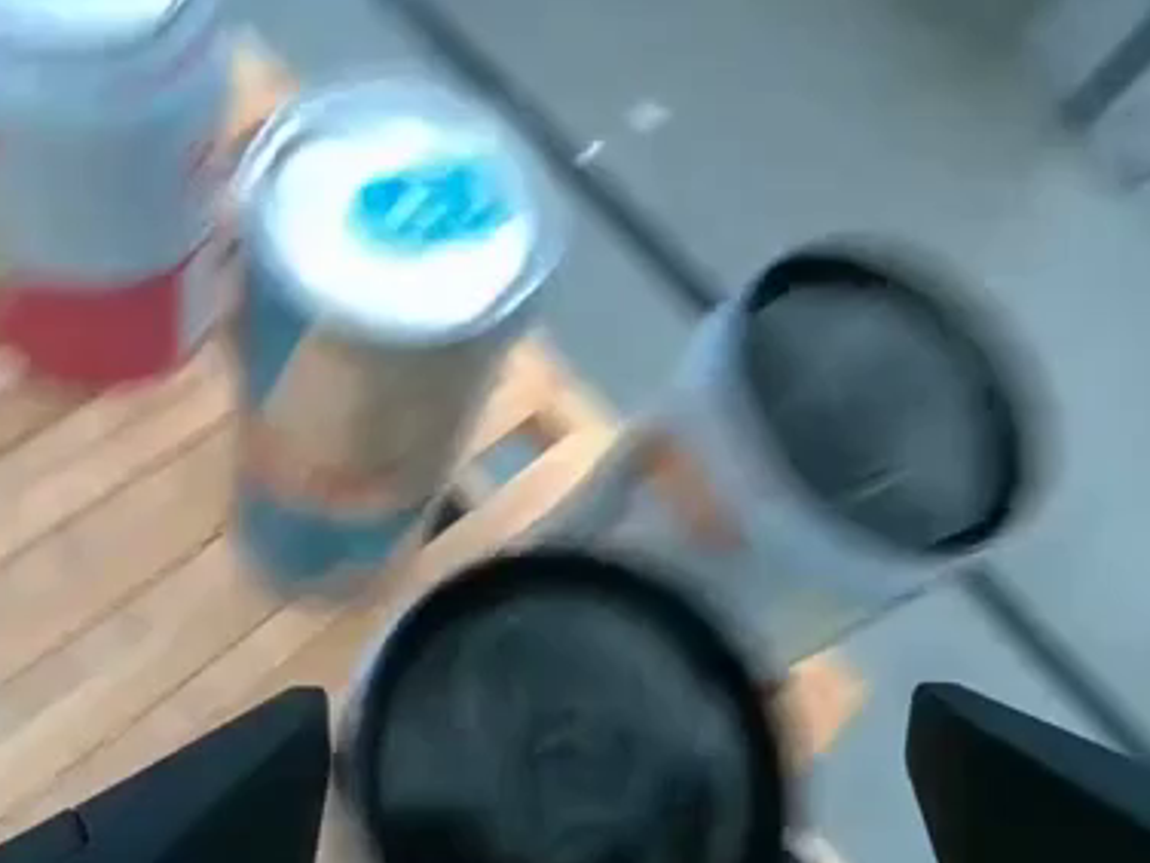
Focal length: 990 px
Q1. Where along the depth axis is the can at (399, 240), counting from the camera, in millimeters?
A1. 161

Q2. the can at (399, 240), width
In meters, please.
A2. 0.049

